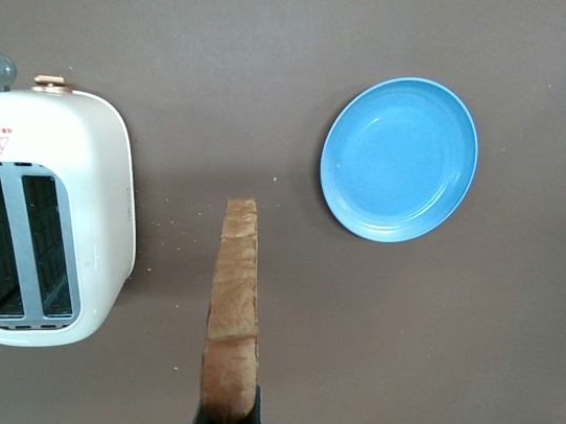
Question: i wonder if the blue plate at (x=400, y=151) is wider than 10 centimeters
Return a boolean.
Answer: True

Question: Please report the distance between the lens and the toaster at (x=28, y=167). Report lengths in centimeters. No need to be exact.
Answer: Around 32 centimeters.

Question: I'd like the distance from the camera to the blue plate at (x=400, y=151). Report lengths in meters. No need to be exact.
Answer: It's about 0.51 meters away.

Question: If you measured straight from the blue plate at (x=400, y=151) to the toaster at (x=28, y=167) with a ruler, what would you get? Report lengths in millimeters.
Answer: Estimated: 412 millimeters.

